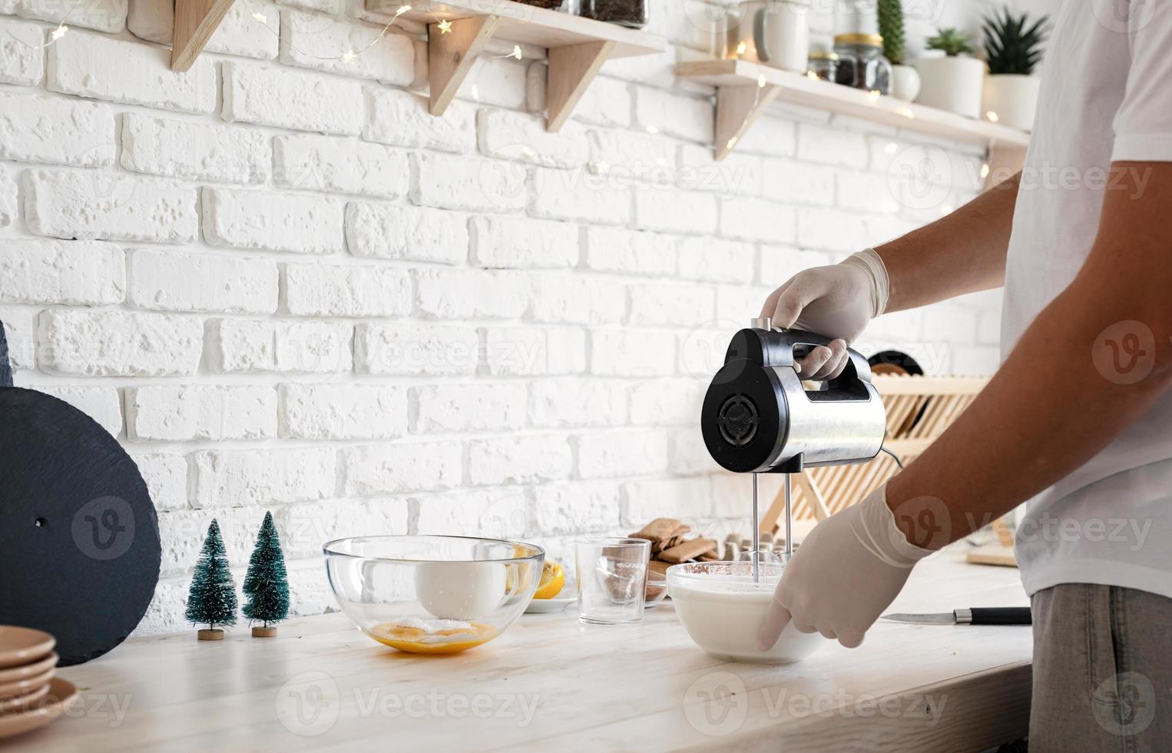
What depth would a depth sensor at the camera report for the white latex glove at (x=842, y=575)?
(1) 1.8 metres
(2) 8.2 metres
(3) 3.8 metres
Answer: 1
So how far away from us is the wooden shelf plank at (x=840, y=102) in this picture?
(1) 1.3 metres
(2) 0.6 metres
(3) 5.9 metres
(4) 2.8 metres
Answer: 4
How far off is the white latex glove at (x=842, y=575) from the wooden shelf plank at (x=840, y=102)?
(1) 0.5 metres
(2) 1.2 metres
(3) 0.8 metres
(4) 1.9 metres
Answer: 2
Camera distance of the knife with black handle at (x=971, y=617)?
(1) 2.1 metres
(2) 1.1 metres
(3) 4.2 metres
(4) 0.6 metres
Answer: 1
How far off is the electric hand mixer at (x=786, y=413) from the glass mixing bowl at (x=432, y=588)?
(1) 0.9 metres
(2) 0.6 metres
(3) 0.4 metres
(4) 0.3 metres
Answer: 3
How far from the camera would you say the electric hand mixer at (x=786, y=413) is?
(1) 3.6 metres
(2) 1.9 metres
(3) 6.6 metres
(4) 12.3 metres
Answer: 2
